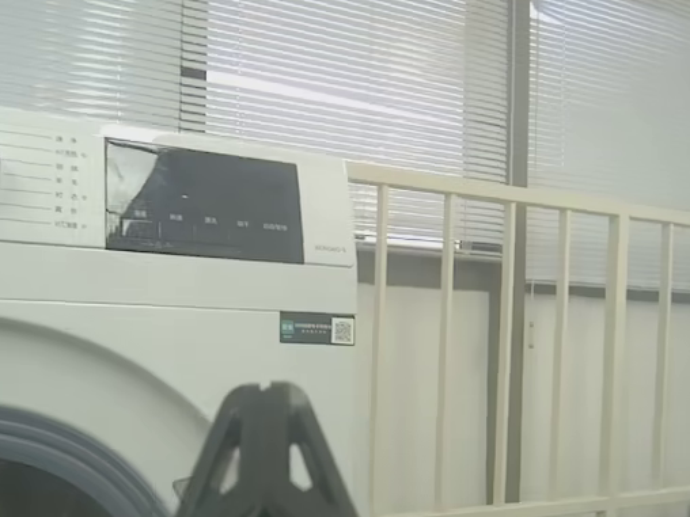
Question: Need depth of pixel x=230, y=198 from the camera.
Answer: ~0.50 m.

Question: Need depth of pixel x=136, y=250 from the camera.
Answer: ~0.46 m.

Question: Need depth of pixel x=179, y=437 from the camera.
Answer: ~0.47 m.

